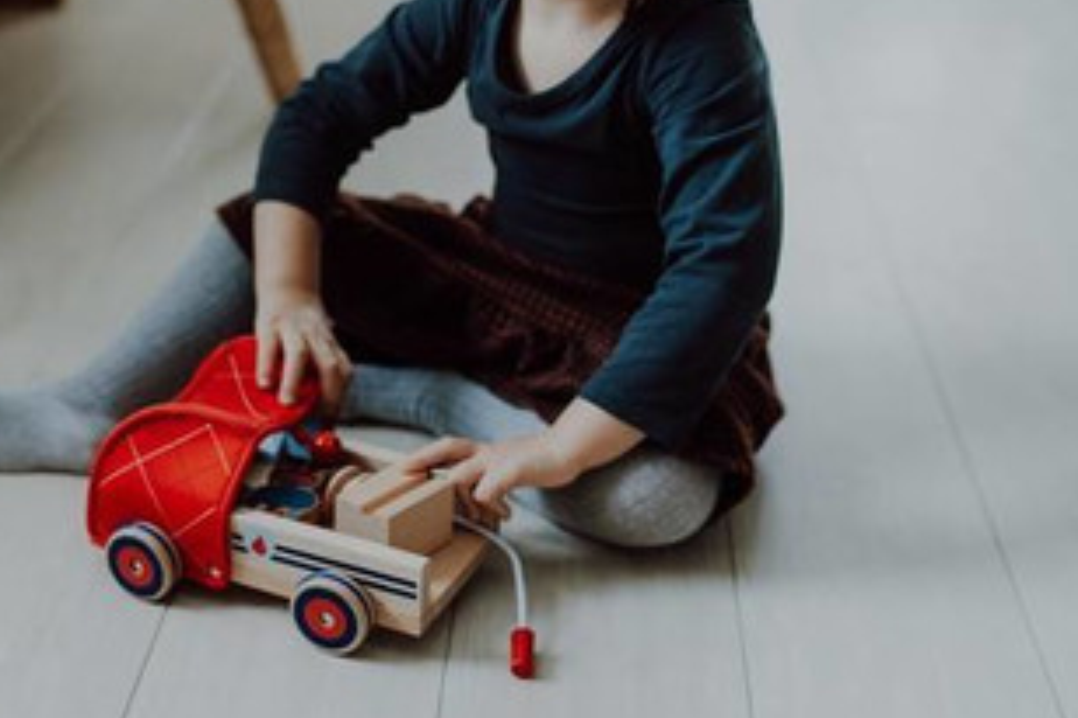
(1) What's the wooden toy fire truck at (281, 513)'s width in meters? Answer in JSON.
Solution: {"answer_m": 0.12}
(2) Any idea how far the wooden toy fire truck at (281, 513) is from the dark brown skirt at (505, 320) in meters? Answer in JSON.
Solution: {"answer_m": 0.22}
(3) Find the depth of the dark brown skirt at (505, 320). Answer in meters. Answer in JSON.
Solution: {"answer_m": 1.61}
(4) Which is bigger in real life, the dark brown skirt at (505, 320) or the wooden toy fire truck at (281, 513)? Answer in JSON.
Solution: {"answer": "dark brown skirt"}
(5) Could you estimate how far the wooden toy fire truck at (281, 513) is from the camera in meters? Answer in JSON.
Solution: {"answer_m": 1.49}
